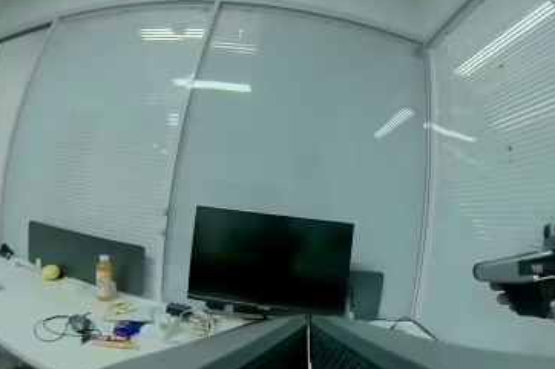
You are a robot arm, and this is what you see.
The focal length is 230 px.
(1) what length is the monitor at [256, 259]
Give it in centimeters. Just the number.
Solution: 60.1
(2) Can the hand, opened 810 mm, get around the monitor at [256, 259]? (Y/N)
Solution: Y
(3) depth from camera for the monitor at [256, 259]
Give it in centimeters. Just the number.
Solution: 83.8
